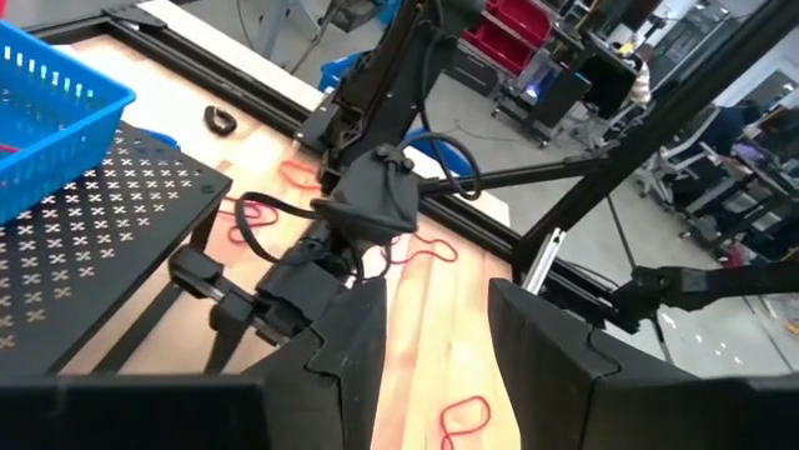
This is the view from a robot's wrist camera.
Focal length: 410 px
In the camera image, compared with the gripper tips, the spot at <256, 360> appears lower.
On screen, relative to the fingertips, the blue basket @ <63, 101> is higher.
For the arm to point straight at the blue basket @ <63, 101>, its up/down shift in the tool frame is 0.044 m up.
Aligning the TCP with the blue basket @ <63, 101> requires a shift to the left.
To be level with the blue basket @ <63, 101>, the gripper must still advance 0.171 m.
